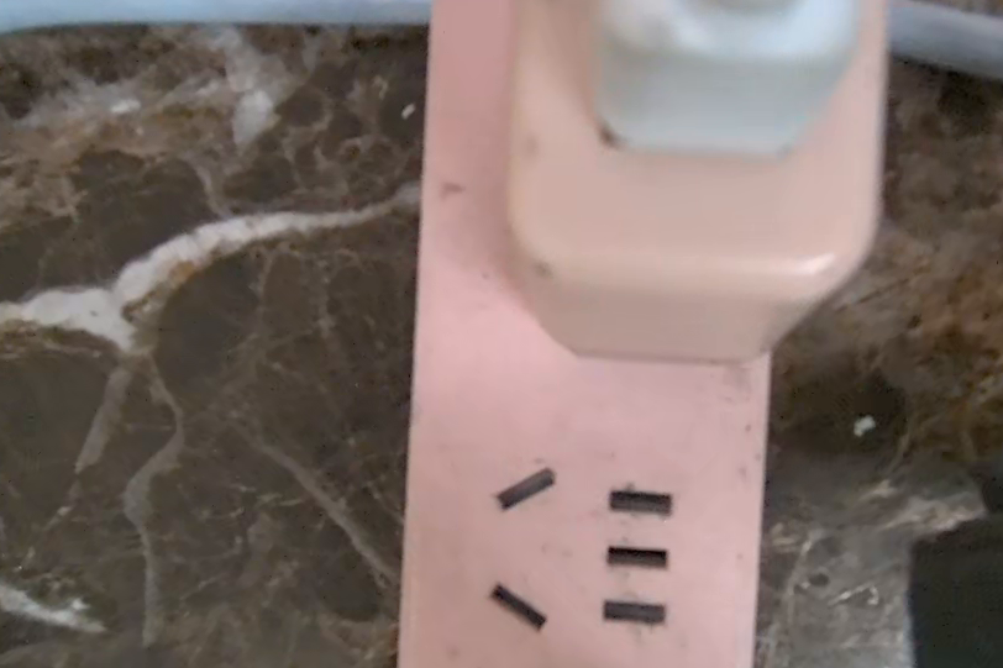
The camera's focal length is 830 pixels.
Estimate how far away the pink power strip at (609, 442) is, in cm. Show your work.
Real span: about 4.3 cm
Edges: (411, 432), (764, 450)
Span in pixels = sqrt((764 - 411)^2 + (450 - 432)^2) = 353 px
Depth = focal length * real span / span in pixels = 830 * 4.3 / 353 = 10.1 cm
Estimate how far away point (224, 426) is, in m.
0.13
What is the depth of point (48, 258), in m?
0.13
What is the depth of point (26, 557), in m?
0.14
